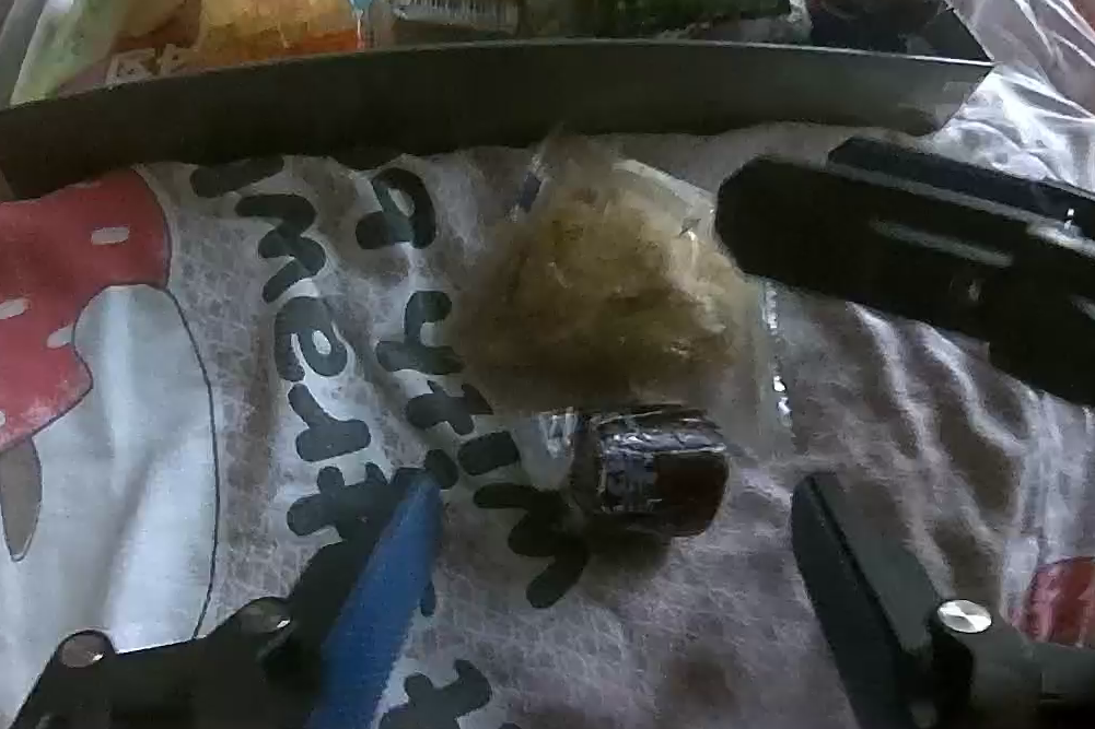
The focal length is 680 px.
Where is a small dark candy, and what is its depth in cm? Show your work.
Location: (650, 468)
Endpoints: (642, 533), (657, 405)
Apparent size = √((657 − 642)² + (533 − 405)²) = 129 px
Actual size ≈ 2.4 cm
Depth = focal length × actual size / apparent size = 680 × 2.4 / 129 = 12.7 cm
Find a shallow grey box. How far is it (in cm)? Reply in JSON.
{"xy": [474, 93], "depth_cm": 14.3}
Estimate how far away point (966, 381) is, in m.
0.167
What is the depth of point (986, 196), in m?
0.140
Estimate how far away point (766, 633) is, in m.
0.123
